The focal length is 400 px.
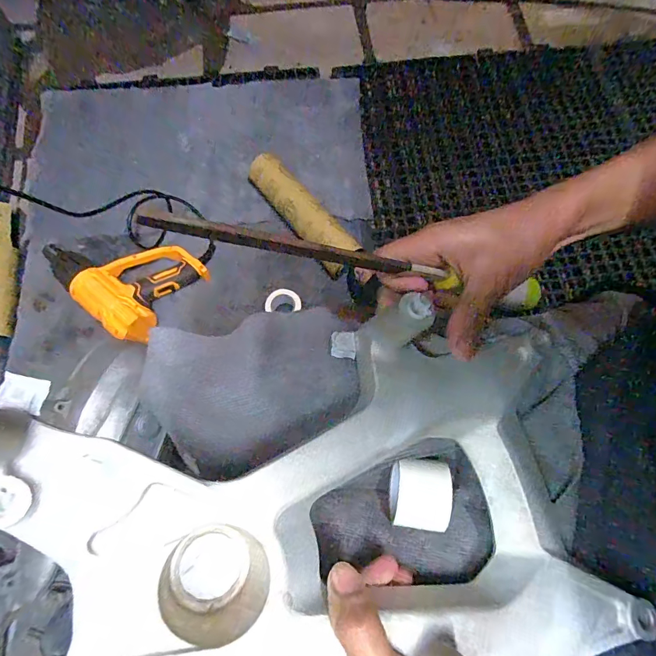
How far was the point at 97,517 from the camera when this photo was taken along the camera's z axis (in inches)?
7.61

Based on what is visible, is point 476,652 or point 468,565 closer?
point 476,652

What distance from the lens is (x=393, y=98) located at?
92.6 cm

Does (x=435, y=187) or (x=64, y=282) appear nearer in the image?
(x=64, y=282)

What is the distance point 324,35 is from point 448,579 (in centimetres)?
116.6

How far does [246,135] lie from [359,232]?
0.33 metres

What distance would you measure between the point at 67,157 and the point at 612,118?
1.18 meters

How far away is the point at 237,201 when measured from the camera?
82.7cm

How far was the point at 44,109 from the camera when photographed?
920 mm

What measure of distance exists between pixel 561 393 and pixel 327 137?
2.445 feet

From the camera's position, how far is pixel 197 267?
0.74m

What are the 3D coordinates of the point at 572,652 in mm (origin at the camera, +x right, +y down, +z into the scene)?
(150, 199, 248)

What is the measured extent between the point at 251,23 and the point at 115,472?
1.18m

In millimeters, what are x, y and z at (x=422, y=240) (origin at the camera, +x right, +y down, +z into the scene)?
(63, -59, 270)

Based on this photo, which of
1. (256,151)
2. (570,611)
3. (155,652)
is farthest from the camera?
(256,151)

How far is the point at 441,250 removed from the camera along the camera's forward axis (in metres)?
0.27

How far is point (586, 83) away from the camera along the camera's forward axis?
0.78m

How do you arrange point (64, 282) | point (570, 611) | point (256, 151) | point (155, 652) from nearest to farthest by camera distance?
point (155, 652) → point (570, 611) → point (64, 282) → point (256, 151)

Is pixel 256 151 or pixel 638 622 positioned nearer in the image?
pixel 638 622

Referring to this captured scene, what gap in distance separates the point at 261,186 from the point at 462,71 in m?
0.55

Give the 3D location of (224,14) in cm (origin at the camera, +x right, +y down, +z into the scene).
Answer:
(-26.9, -81.4, 104.9)

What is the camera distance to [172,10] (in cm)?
111.8

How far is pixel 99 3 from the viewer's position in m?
1.05
